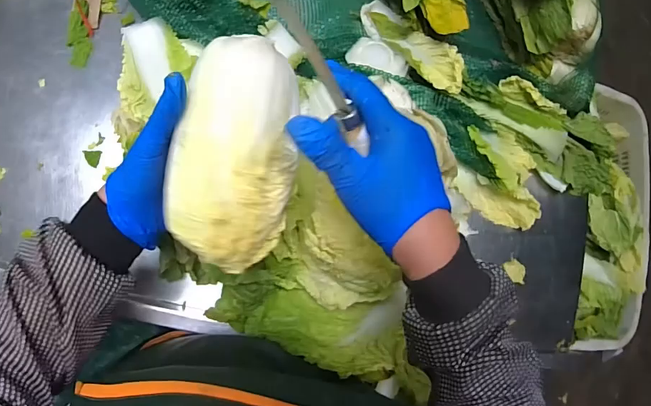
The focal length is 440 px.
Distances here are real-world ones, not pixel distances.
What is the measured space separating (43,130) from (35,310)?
323 millimetres

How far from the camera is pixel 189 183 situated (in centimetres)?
27.9

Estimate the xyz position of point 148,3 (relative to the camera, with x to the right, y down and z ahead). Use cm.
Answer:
(-20.8, -25.3, 47.1)

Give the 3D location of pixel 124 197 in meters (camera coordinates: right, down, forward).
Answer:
(-0.144, -0.004, 0.291)

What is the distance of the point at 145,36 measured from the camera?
496 millimetres

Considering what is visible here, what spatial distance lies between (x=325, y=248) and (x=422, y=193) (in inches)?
5.05

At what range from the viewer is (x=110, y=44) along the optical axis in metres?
0.501

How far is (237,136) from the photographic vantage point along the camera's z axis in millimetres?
285

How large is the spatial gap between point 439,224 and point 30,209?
0.488 metres

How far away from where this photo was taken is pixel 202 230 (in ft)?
0.918

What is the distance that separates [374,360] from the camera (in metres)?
0.434

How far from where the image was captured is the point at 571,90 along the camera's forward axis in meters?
0.538

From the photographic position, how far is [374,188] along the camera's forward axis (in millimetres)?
275

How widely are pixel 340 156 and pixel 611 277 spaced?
806 mm

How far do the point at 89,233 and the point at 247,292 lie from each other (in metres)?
0.197

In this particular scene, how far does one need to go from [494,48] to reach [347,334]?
0.464 m

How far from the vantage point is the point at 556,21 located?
1.557ft

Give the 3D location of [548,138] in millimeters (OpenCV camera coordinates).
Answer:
(322, -87, 559)
